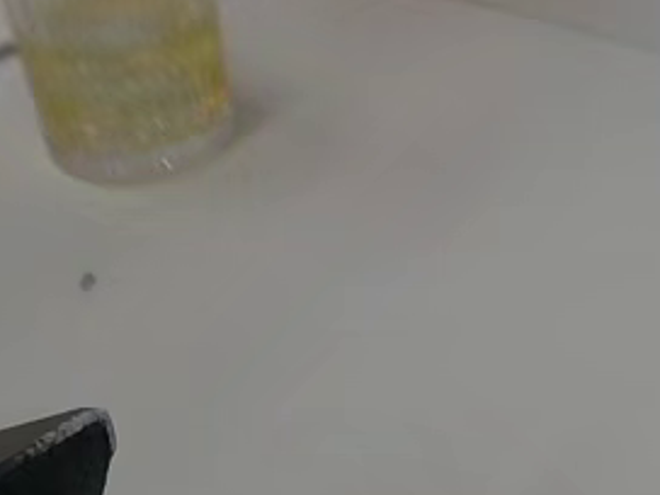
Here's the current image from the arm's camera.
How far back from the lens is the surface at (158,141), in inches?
It's roughly 13.0 in from the lens.
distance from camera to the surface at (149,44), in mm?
I'd say 310 mm.
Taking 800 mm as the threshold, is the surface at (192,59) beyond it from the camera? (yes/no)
No.
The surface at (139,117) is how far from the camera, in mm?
Depth: 322 mm.
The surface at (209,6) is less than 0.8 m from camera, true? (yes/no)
Yes.
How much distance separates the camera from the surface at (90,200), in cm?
It's roughly 32.9 cm from the lens.
